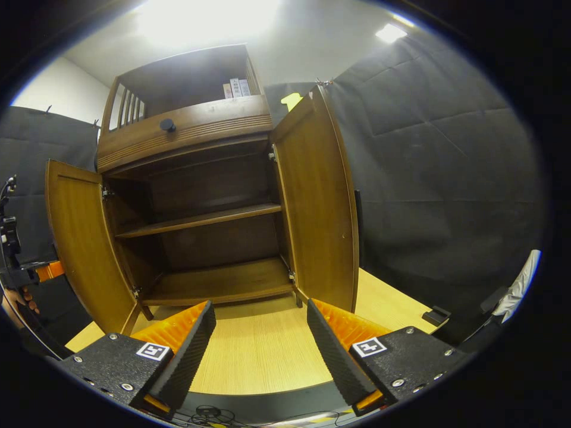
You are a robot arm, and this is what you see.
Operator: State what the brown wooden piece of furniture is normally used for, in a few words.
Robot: Storing household items
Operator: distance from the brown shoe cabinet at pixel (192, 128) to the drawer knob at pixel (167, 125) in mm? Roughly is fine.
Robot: roughly 74 mm
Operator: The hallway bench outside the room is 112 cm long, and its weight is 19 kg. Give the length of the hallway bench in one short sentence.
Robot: The hallway bench is 112 cm long.
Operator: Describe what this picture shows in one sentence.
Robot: A gripper with two jaws faces a brown wooden cabinet whose two doors stand open, showing empty shelves, with dark curtains behind it.
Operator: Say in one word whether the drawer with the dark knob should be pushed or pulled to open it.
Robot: Pulled
